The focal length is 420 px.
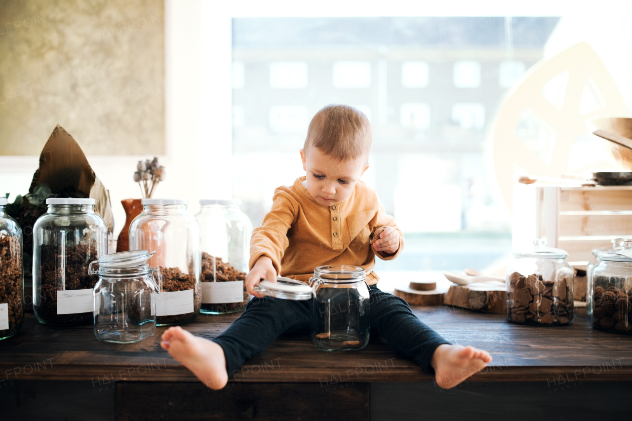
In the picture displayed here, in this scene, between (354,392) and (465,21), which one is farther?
(465,21)

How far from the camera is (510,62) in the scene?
2.26 metres

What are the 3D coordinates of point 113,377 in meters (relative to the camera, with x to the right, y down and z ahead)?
(-0.34, 0.28, 0.71)

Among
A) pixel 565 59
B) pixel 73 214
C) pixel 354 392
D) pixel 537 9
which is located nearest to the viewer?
pixel 354 392

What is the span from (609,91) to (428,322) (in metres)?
1.53

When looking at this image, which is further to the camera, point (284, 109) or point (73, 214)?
point (284, 109)

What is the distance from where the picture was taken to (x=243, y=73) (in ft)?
7.42

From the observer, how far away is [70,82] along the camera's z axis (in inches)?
79.4

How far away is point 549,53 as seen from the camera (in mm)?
2248

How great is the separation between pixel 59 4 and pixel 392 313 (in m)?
2.14

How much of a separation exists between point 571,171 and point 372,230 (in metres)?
1.25

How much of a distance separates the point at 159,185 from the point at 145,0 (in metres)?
0.87

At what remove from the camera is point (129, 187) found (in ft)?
6.61

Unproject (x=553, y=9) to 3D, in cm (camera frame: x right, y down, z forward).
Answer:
(125, -106, 221)

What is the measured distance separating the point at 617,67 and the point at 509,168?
2.74ft

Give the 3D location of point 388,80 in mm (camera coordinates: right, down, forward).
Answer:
(389, -697, 2254)

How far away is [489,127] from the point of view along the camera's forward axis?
227 centimetres

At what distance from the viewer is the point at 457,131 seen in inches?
89.1

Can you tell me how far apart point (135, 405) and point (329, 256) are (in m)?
0.55

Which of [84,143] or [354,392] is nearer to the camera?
[354,392]

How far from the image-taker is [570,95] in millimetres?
1845

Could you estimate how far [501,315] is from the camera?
108cm

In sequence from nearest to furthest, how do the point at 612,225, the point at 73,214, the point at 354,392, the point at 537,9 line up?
the point at 354,392 → the point at 73,214 → the point at 612,225 → the point at 537,9
